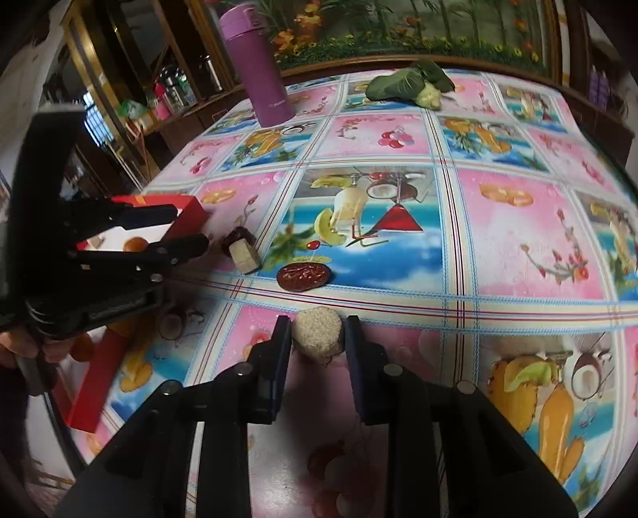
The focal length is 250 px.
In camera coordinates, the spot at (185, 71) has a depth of 39.2 in.
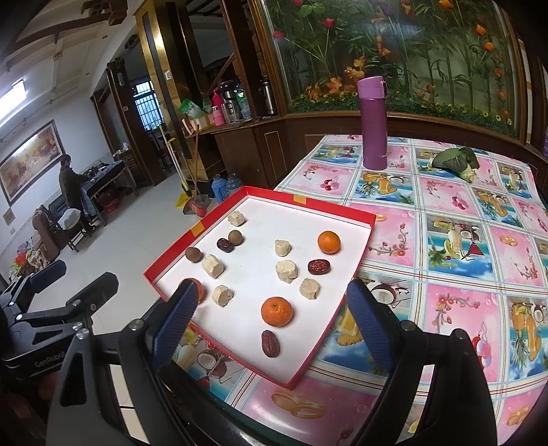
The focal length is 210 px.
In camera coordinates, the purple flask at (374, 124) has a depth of 15.1 in.
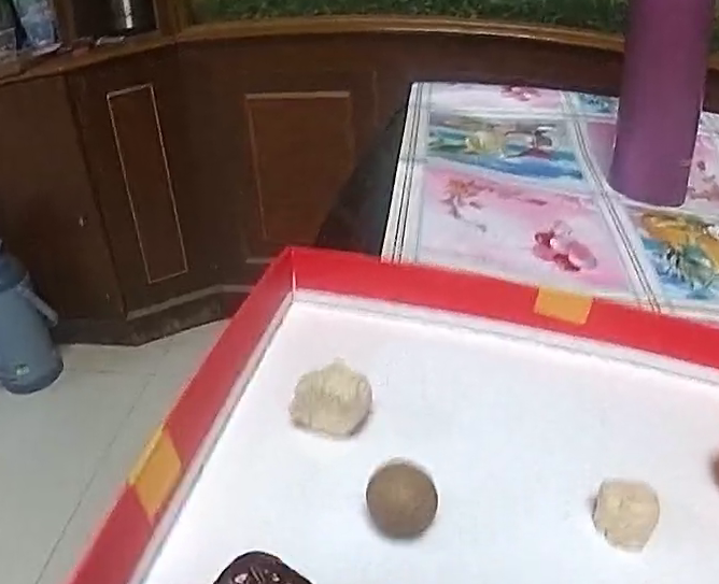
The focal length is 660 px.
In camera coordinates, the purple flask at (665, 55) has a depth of 16.0 in.
